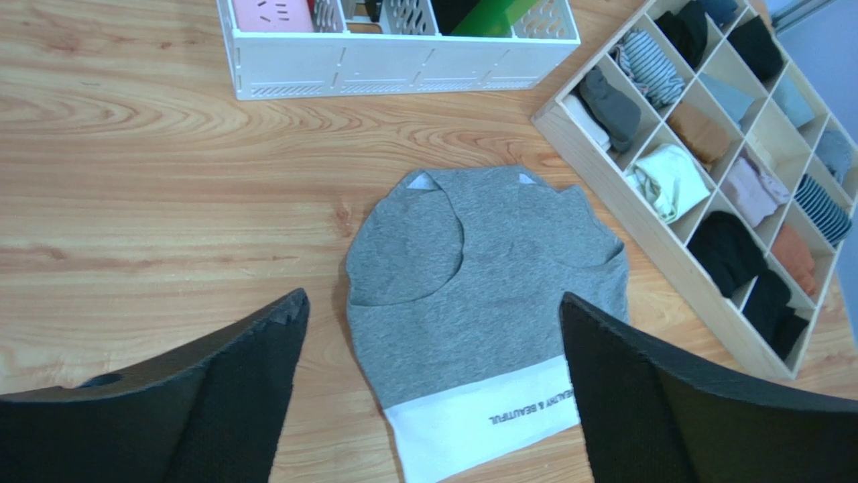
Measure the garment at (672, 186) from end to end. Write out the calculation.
Real size ≈ 8.2 cm
Endpoints: (649, 154), (689, 209)
Size in pixels = √((689 − 649)² + (209 − 154)²) = 68 px
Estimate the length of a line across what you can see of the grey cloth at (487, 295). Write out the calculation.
Real size ≈ 21.0 cm
Endpoints: (451, 169), (510, 372)
Size in pixels = √((510 − 451)² + (372 − 169)²) = 211 px
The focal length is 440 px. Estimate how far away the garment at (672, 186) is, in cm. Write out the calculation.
Depth = focal length × real size / size in pixels = 440 × 8.2 / 68 = 53.1 cm
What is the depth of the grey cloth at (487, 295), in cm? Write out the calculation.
Depth = focal length × real size / size in pixels = 440 × 21.0 / 211 = 43.8 cm
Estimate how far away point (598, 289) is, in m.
0.493
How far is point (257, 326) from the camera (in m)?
0.107
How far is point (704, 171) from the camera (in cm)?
53.0
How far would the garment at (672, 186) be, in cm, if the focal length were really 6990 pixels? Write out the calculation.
Depth = focal length × real size / size in pixels = 6990 × 8.2 / 68 = 842.9 cm
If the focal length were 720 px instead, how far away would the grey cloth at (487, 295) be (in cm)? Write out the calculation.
Depth = focal length × real size / size in pixels = 720 × 21.0 / 211 = 71.7 cm
